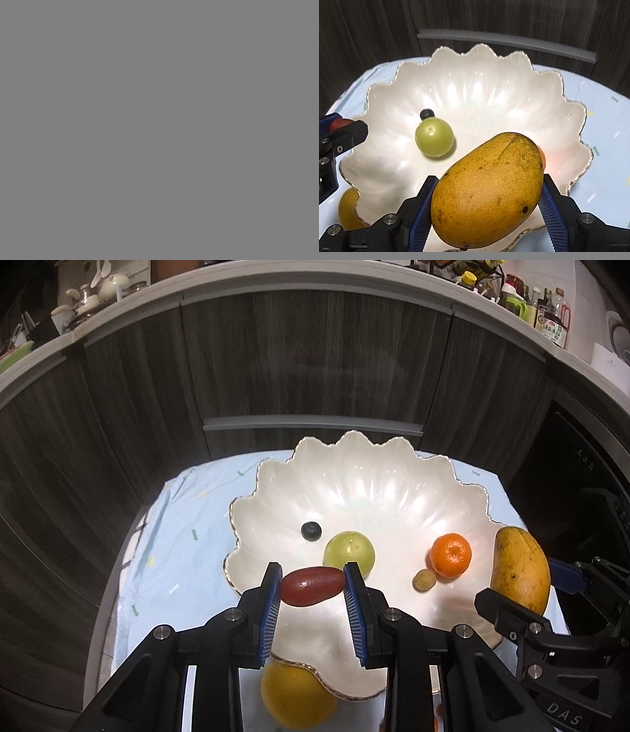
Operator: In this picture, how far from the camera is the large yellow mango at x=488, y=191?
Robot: ~8.9 centimetres
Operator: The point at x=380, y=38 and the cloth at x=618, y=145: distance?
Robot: ~83.6 centimetres
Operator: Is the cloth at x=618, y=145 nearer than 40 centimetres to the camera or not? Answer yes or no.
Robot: yes
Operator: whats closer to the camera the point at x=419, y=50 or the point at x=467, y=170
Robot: the point at x=467, y=170
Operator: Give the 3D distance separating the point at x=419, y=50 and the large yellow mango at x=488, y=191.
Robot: ~71.0 centimetres
